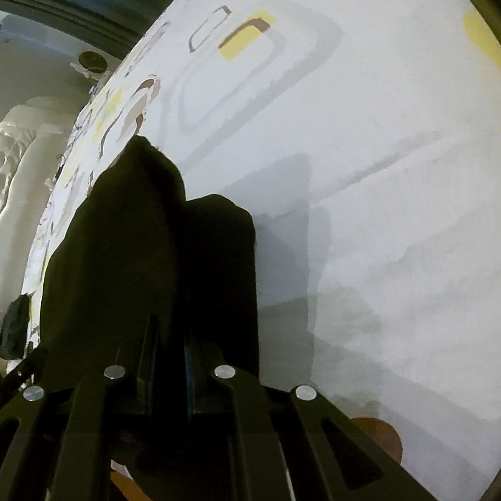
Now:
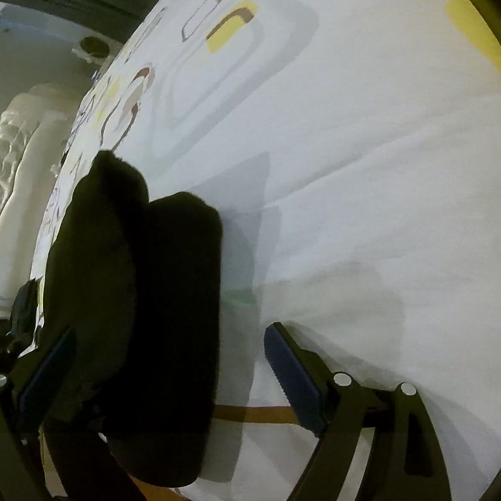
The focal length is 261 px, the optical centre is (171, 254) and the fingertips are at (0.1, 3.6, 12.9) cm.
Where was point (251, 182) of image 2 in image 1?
[286, 184]
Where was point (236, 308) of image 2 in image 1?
[279, 318]
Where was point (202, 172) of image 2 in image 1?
[226, 176]
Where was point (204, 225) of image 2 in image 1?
[241, 228]
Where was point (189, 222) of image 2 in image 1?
[225, 225]
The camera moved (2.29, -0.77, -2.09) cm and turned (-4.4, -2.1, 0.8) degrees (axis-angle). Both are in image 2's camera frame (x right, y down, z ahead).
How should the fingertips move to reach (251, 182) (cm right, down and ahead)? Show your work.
Same point in image 1: (286, 184)
Lens distortion: too large to triangulate
Depth ≈ 14.9 cm
Right of the camera ≈ 4.9 cm
Down from the camera ≈ -4.4 cm
From the fingertips = (right, down, depth) - fingertips = (4.9, -4.4, 14.9) - (0.1, 3.6, 12.9) = (4.8, -8.0, 2.0) cm
Would closing now pinch that exact spot? no
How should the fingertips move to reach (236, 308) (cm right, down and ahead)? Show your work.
Same point in image 1: (279, 318)
Lens distortion: too large to triangulate
Depth ≈ 13.7 cm
Right of the camera = (x - centre x) × depth / focal length = (236 - 171) × 13.7 / 261 = 3.4 cm
Down from the camera = (y - centre y) × depth / focal length = (308 - 254) × 13.7 / 261 = 2.8 cm
From the fingertips = (right, down, depth) - fingertips = (3.4, 2.8, 13.7) - (0.1, 3.6, 12.9) = (3.3, -0.8, 0.8) cm
Would closing now pinch that exact spot? maybe
